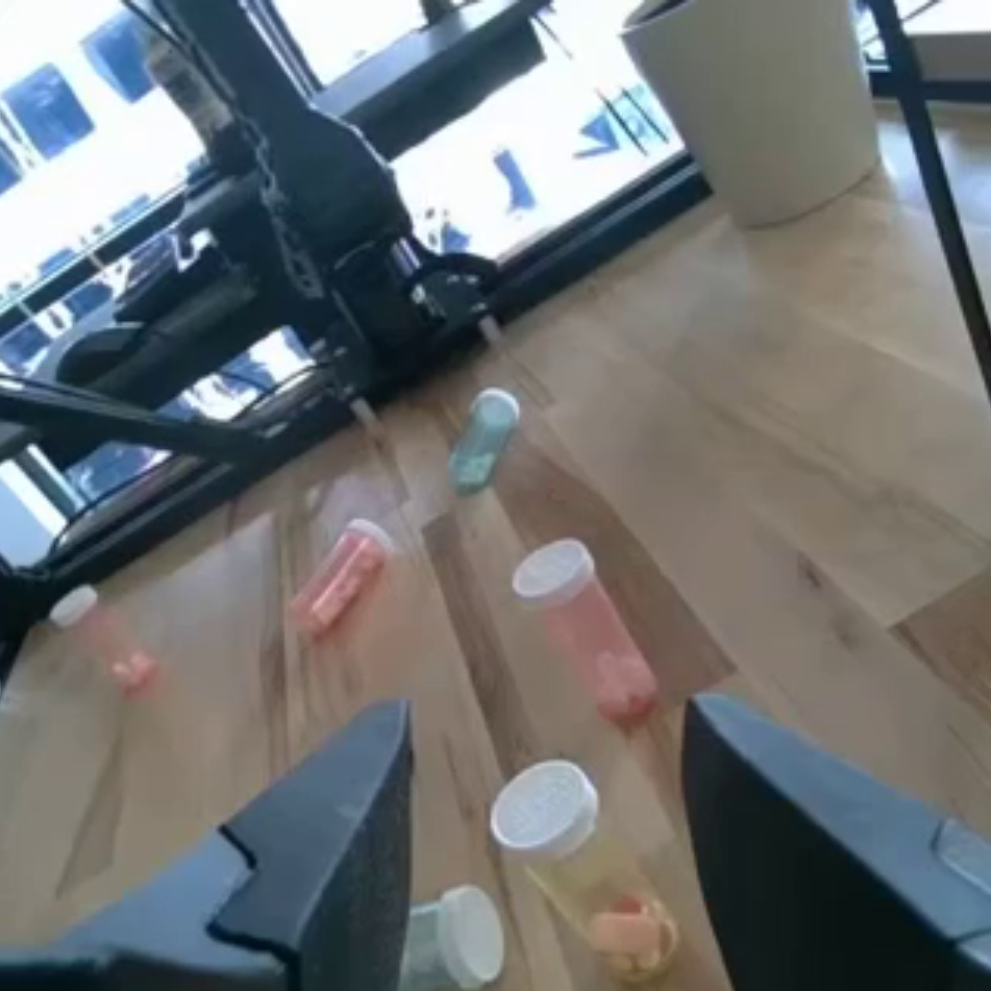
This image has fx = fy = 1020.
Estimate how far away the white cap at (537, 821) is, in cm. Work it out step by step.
True size ≈ 2.6 cm
Opposite edges: (508, 851), (583, 776)
Size in pixels = √((583 - 508)² + (851 - 776)²) = 106 px
Depth = focal length × true size / size in pixels = 1020 × 2.6 / 106 = 25.0 cm
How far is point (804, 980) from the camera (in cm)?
7.8
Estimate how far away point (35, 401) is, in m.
0.715
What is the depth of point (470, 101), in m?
1.038
